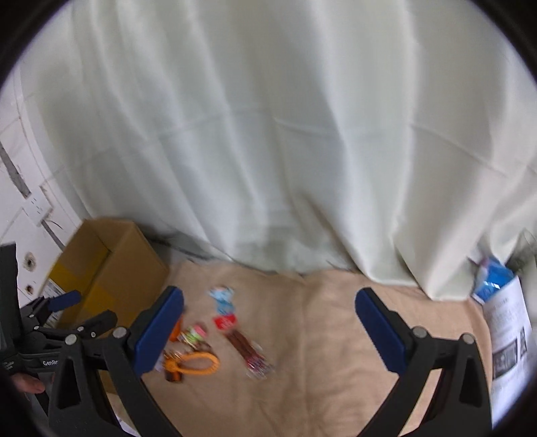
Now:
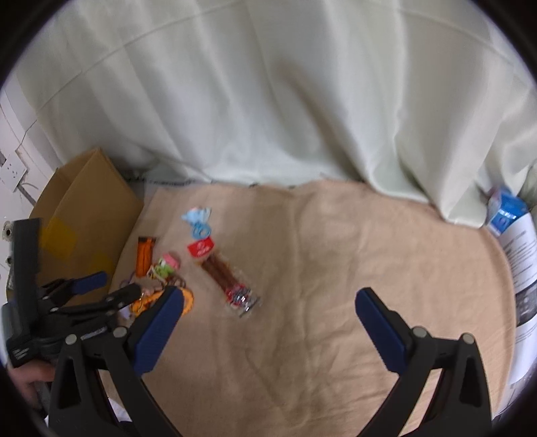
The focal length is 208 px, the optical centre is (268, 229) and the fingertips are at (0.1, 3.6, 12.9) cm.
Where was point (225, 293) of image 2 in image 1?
[245, 360]
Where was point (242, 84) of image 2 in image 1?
[266, 188]
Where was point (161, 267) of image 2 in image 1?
[191, 335]
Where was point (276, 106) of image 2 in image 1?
[294, 210]
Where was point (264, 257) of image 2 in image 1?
[277, 334]
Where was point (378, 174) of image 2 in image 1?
[373, 267]
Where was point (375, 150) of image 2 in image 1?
[373, 246]
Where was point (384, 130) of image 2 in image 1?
[382, 229]
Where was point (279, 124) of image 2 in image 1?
[295, 223]
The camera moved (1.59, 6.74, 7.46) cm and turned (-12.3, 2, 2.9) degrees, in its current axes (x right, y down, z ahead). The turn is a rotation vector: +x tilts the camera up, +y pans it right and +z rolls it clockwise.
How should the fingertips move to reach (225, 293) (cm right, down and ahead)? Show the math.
Match in image 1: (245, 360)
Lens distortion: large, but it mostly cancels out here
With the camera's turn undone = (245, 360) rotated by (12.3, -2, -2.9) degrees = (245, 306)
Shift in x = 245 - 225 = 20 px
Pixels from centre = 245 - 268 = -23 px
Depth = (focal length * move right - pixels from centre * move ahead) / shift = (208 * 1.59 - (-23) * 7.46) / 20 = (330.72 - (-171.58)) / 20 = 502.3 / 20 = 25.1 cm
Right of the camera: about -5.4 cm
Down from the camera: about 8.0 cm
From the fingertips = (right, down, depth) - fingertips = (-5.4, 8.0, 25.1) - (0.1, 3.6, 12.9) = (-5.5, 4.4, 12.2) cm
Between the fingers? no
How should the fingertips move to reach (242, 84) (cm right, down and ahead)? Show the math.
Match in image 1: (266, 188)
Lens distortion: too large to triangulate
Estimated depth: about 23.9 cm
Right of the camera: about -3.6 cm
Down from the camera: about -20.5 cm
From the fingertips = (right, down, depth) - fingertips = (-3.6, -20.5, 23.9) - (0.1, 3.6, 12.9) = (-3.7, -24.1, 11.0) cm
Between the fingers? no
